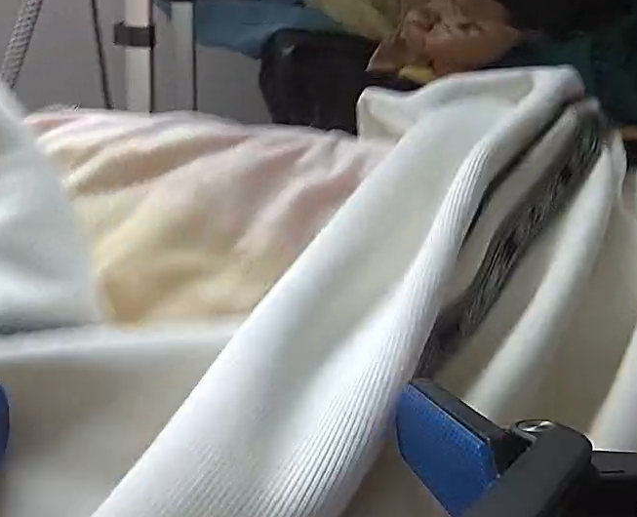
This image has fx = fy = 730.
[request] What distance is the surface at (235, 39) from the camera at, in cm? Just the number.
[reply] 103.5
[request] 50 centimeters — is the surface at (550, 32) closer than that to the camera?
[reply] no
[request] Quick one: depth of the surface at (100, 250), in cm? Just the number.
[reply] 27.4
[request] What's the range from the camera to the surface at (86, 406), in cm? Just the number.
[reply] 15.6
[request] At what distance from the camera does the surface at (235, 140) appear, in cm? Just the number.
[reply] 33.6
